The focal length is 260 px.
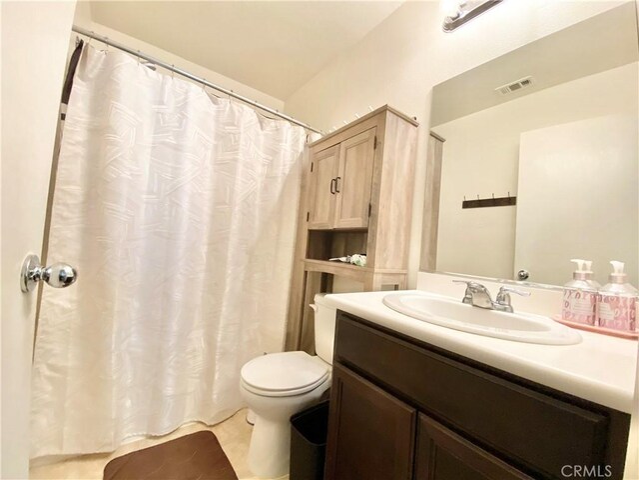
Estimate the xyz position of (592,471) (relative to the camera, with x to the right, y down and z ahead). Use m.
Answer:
(0.43, 0.37, 0.41)

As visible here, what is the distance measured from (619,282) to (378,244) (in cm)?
75

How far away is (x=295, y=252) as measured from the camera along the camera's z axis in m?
1.73

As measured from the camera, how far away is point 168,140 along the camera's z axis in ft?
4.37

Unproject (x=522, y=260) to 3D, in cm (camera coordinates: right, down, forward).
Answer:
(76, 8, 97)

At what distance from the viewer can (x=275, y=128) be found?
167 centimetres

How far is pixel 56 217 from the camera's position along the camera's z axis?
3.59ft

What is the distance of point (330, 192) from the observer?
148 centimetres

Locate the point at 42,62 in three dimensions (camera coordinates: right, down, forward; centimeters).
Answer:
(-50, -32, 47)

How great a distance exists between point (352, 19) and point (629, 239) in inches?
66.3

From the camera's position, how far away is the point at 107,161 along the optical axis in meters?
1.17

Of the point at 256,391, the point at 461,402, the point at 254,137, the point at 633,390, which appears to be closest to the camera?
the point at 633,390

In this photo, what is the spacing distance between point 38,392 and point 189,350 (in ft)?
1.87

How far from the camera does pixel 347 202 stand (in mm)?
1362

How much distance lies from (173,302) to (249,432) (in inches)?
31.9

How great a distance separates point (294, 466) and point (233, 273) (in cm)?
95

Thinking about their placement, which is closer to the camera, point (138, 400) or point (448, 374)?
point (448, 374)

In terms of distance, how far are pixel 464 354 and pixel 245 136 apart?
1525 mm

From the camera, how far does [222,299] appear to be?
4.89ft

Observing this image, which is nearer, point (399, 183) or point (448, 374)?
point (448, 374)

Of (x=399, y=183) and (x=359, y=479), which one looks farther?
(x=399, y=183)

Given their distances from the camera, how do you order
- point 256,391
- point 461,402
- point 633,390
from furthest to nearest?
point 256,391 > point 461,402 > point 633,390

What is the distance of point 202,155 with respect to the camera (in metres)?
1.42
